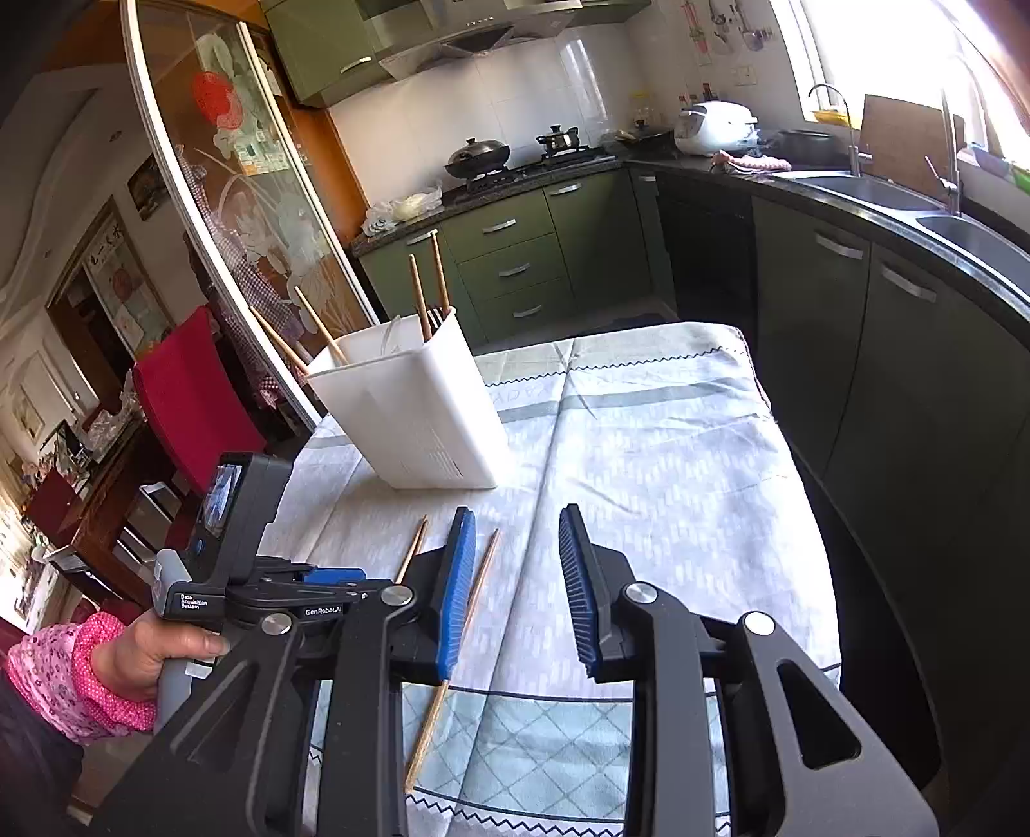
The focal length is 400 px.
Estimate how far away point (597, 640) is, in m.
0.070
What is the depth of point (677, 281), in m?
1.456
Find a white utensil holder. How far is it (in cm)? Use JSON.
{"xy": [412, 405], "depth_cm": 30.0}
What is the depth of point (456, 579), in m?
0.089
